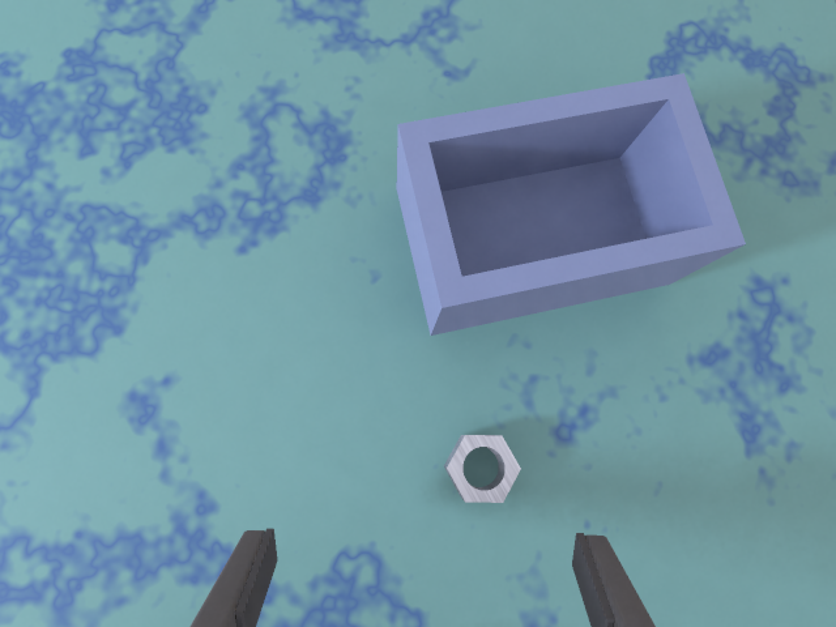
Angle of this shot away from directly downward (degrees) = 12
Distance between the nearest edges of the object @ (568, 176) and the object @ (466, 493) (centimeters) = 3.3
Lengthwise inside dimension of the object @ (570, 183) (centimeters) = 7.0
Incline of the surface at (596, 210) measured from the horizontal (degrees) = 0
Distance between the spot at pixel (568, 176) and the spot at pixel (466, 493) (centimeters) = 10.9
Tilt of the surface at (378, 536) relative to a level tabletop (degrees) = 0
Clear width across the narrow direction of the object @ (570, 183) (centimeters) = 3.9
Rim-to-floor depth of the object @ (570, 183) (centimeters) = 3.4
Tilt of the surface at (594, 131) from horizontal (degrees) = 90
